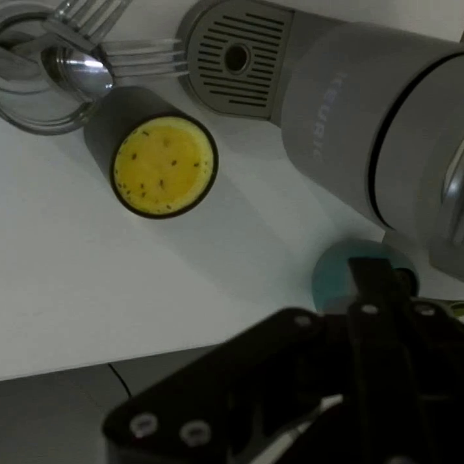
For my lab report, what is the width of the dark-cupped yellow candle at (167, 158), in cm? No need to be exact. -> 9 cm
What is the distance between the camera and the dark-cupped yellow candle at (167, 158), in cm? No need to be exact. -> 39 cm
